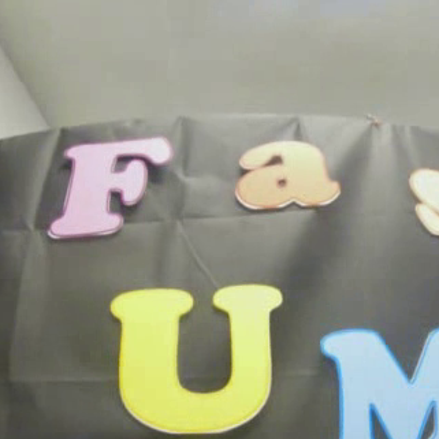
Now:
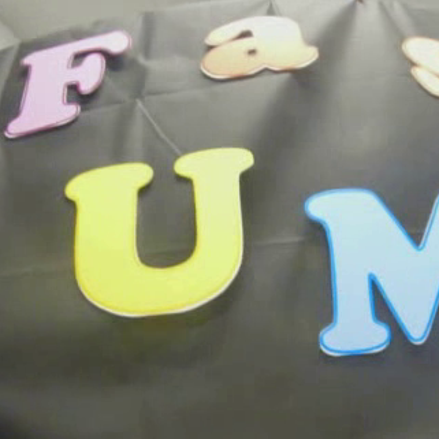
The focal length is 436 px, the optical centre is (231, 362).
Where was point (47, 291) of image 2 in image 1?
[89, 401]
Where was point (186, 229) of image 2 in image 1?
[222, 358]
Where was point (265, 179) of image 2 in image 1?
[289, 313]
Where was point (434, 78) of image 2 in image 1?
[433, 215]
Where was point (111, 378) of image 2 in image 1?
out of view
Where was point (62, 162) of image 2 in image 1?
[104, 273]
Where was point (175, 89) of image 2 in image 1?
[212, 214]
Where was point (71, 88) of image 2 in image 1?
[115, 195]
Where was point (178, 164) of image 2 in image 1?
[216, 297]
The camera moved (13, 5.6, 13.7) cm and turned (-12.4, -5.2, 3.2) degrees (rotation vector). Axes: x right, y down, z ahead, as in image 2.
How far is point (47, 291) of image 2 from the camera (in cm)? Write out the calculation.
In image 1: (89, 401)
Lens distortion: too large to triangulate
Depth by eye ~ 72.2 cm
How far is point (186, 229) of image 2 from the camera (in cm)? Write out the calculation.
In image 1: (222, 358)
Lens distortion: too large to triangulate
Depth by eye ~ 71.9 cm
